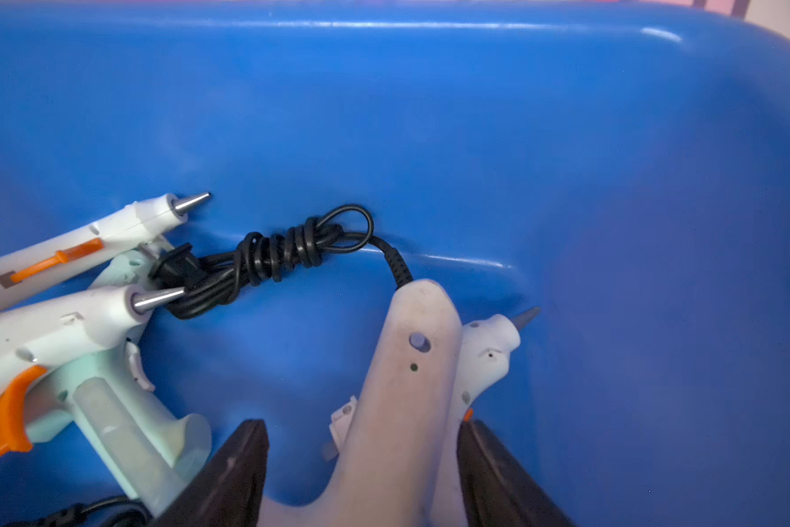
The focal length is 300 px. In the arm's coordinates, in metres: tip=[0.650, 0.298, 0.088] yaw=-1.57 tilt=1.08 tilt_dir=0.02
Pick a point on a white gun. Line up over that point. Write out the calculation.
White gun: pixel (399, 393)
Going straight down, the gripper lands at: (371, 444)
Gap right in the image ≈ 0.010 m
Gap up in the image ≈ 0.016 m
Image right, in the arm's axes = (cos(yaw), sin(yaw)) = (cos(-1.57), sin(-1.57)) = (0.001, -1.000)
Image up, in the arm's axes = (-sin(yaw), cos(yaw)) = (1.000, 0.001)
Move = gap right × image right + gap up × image up = 0.010 × (0.001, -1.000) + 0.016 × (1.000, 0.001) = (0.016, -0.010) m
Target = tip + move = (0.650, 0.298) + (0.016, -0.010) = (0.666, 0.288) m
Distance to move = √(0.016² + (-0.010)²) = 0.019 m
Lined up before moving (within 0.02 m)? 0.019 < 0.02, so yes
